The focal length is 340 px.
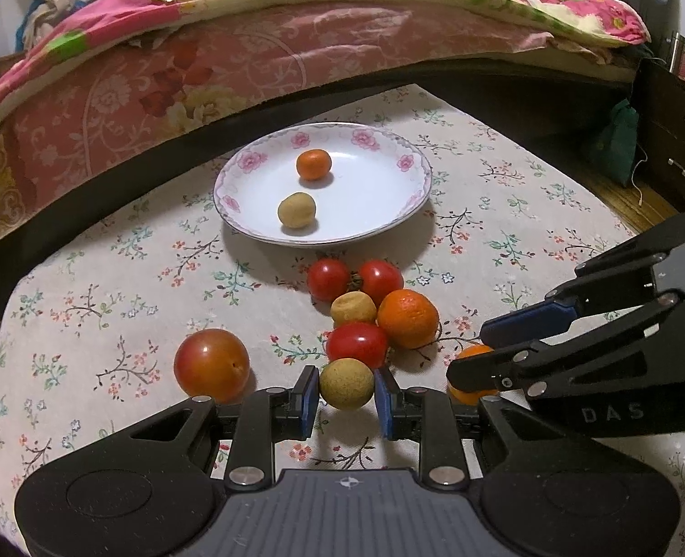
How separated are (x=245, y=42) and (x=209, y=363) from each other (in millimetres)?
314

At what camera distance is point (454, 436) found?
0.074 m

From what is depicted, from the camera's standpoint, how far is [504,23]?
1.358ft

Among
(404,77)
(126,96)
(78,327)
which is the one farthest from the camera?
(404,77)

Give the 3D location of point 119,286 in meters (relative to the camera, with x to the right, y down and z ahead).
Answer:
(-0.186, 0.005, 0.241)

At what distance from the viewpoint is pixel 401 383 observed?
18.8 cm

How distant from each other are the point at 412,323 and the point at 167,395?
15.3 centimetres

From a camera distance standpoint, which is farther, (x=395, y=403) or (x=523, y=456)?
(x=395, y=403)

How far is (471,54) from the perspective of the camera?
423 mm

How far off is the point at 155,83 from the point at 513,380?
1.215 ft

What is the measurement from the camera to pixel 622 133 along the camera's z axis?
75.7 centimetres

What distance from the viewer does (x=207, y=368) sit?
16.0cm

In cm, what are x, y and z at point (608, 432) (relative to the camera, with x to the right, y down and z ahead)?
(7.6, 4.3, 6.8)

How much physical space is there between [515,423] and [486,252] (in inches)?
7.68

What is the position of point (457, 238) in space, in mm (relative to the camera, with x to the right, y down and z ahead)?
(93, -33, 265)

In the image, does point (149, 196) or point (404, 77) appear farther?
point (404, 77)

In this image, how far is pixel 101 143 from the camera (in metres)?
0.258

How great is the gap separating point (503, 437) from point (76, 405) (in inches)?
9.76

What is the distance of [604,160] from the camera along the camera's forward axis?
0.869m

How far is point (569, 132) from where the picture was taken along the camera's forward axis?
2.398ft

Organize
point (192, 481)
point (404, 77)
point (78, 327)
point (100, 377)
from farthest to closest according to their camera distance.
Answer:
point (404, 77) > point (78, 327) > point (100, 377) > point (192, 481)

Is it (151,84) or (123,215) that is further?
(123,215)

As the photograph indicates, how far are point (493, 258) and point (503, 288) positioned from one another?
0.030m
